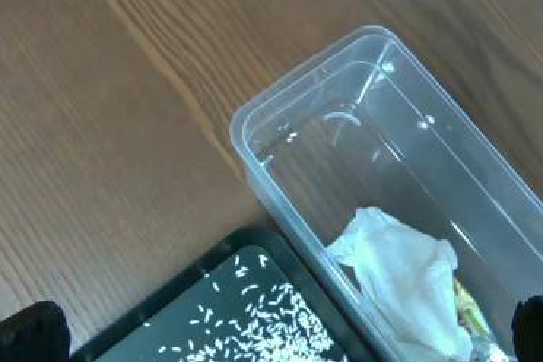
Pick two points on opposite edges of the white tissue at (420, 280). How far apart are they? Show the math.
Physical span ≈ 7.5 cm
Endpoints: (372, 313), (456, 257)
Span in pixels = sqrt((456 - 372)^2 + (313 - 257)^2) = 101 px
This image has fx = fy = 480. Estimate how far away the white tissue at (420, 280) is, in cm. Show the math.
Distance from the camera = focal length * physical span / span in pixels = 480 * 7.5 / 101 = 35.6 cm
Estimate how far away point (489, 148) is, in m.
0.327
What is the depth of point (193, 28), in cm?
41.3
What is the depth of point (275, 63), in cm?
41.5
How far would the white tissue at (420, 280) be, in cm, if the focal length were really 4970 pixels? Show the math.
Distance from the camera = focal length * physical span / span in pixels = 4970 * 7.5 / 101 = 369.1 cm
